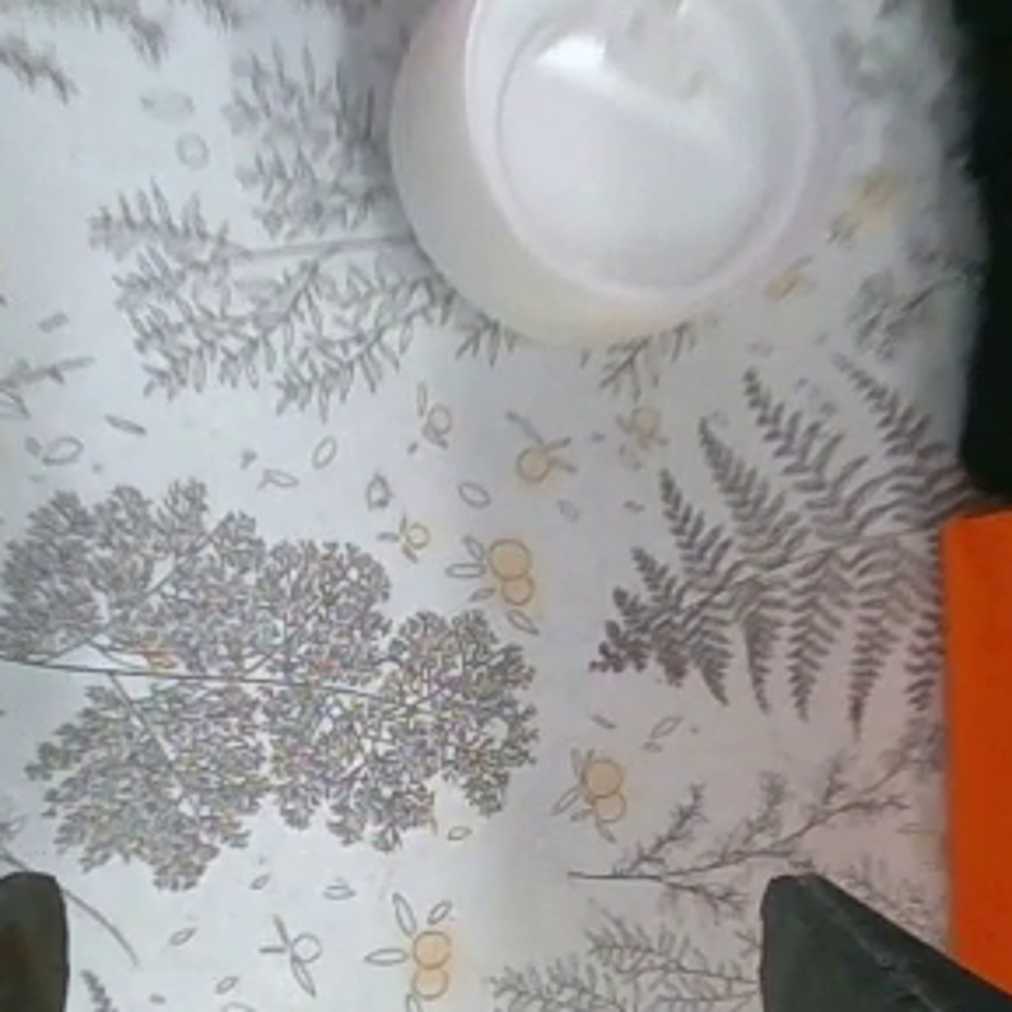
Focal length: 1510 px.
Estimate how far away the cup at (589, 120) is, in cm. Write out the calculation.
True size ≈ 10.0 cm
Opposite edges: (405, 201), (806, 26)
Size in pixels = sqrt((806 - 405)^2 + (201 - 26)^2) = 438 px
Distance = focal length * true size / size in pixels = 1510 * 10.0 / 438 = 34.5 cm
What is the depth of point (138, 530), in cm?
33.5
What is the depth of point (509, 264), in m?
0.325
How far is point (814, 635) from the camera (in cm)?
40.4
